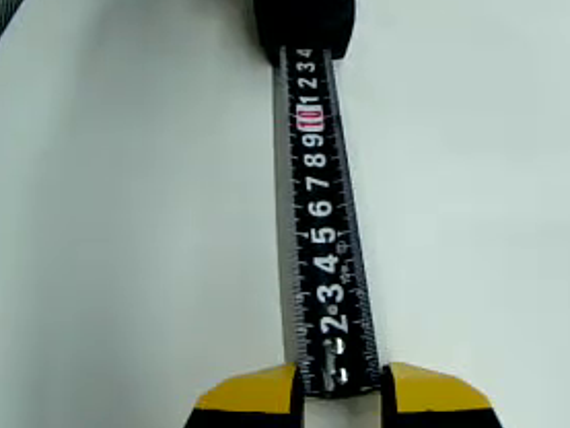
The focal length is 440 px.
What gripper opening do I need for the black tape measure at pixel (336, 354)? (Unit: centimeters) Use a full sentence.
From the image, the width of the black tape measure at pixel (336, 354) is estimated at 2.1 cm.

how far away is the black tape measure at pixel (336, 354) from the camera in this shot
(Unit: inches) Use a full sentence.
The estimated depth of the black tape measure at pixel (336, 354) from the camera is 4.6 in.

